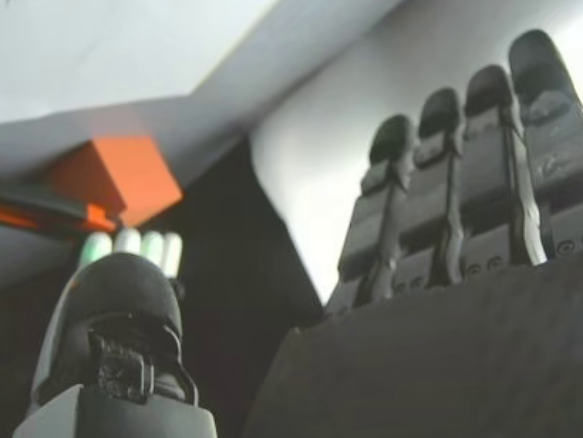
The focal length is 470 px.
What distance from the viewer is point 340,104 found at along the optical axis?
45.2 cm

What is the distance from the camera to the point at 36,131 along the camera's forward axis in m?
0.320

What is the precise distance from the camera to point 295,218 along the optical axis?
0.507 metres

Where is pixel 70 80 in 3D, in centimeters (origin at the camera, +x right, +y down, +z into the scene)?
(-11.3, -7.3, 27.2)

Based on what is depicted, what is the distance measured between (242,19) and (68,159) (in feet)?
0.611

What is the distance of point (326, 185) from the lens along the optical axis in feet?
1.562

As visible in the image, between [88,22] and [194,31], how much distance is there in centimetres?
6.4

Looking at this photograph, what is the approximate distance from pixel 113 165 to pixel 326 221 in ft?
0.651

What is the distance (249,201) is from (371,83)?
25.6 cm

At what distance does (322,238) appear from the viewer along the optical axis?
0.496 meters

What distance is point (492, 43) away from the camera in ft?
1.120

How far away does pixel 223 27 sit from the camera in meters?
0.290

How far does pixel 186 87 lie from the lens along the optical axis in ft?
1.155

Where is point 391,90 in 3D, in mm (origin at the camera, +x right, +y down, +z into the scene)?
(89, -116, 413)

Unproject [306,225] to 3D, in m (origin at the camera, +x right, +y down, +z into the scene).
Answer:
(0.016, 0.007, 0.502)

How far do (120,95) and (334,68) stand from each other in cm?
20.8

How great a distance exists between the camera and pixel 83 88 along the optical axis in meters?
0.289

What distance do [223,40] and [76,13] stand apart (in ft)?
0.338
